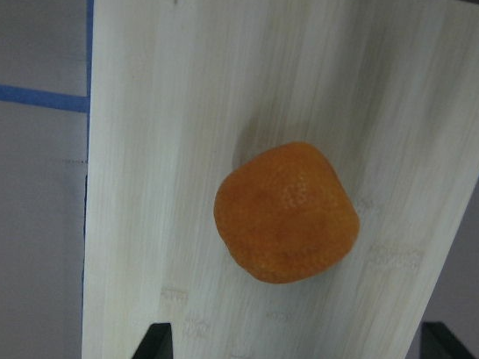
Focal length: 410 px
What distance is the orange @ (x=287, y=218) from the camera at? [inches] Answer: 7.5 in
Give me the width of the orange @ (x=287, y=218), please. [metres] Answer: 0.065 m
